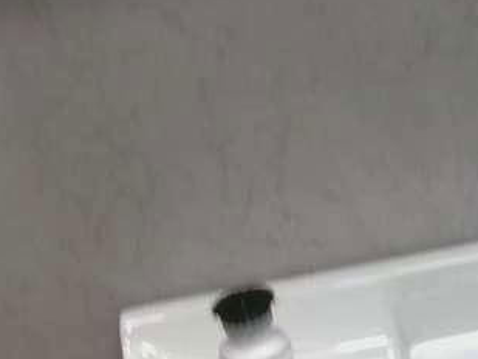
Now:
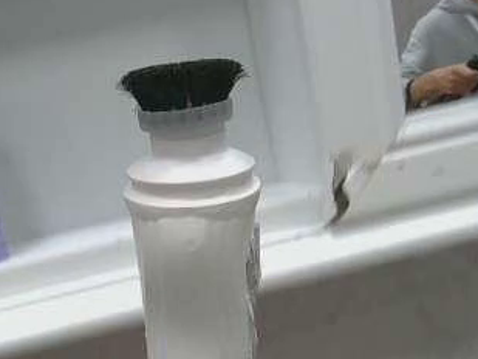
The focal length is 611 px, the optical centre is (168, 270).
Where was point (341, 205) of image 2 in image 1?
out of view
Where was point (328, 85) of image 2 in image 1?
out of view
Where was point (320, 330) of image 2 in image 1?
out of view
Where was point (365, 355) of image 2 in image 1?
out of view
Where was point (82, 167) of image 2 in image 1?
out of view
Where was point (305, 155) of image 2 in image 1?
out of view
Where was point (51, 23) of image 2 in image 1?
out of view
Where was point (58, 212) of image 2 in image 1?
out of view
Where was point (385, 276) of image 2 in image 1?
out of view
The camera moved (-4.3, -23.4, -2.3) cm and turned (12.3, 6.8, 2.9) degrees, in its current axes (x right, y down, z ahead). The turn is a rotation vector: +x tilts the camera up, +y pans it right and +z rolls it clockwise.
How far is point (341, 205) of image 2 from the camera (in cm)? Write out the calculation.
Same point in image 1: out of view, so can't triangulate
Depth ≈ 32.9 cm
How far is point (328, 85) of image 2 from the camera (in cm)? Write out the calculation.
Same point in image 1: out of view, so can't triangulate
Depth ≈ 31.4 cm
